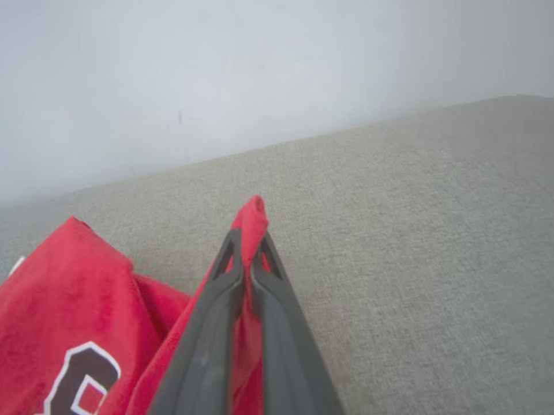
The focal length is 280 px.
How far apart are pixel <346, 276> and pixel <43, 101> in real space, point to point?
Answer: Just about 478 millimeters.
How much distance separates the camera from pixel <442, 208>?
Answer: About 214 millimeters from the camera.
Based on this photo, what's the distance between pixel <544, 31> and pixel <442, 208>?
Answer: I get 397 millimeters.
What is the direct line distance between pixel <295, 260> and pixel <526, 95>?
Answer: Somewhere around 359 millimeters.
is the camera less than 910 millimeters away from pixel <43, 101>
Yes or no?
Answer: yes
Estimate the extra distance from the camera to pixel <526, 95> compared with pixel <481, 135>.
Answer: Pixel <526, 95> sits 70 millimeters further back.
How far back from the lens is pixel <295, 260>?
Answer: About 200 millimeters.
Does pixel <544, 31> appear closer to the camera than pixel <346, 276> in this picture? Yes or no?
Answer: no
